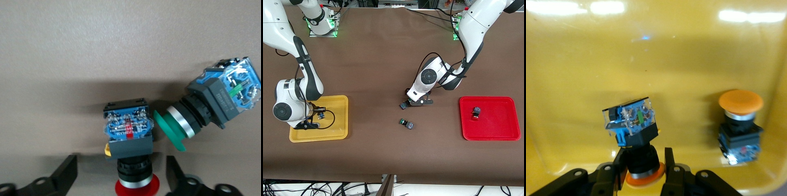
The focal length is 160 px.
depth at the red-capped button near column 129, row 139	4.5in
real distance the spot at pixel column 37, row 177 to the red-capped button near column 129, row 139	4.2in
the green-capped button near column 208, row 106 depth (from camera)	4.5in
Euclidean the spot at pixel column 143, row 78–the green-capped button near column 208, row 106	2.2in
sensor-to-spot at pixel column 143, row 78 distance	5.3in
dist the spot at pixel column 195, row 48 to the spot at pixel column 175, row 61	0.8in
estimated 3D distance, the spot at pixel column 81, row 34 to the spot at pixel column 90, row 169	4.8in
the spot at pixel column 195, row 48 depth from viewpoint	5.2in
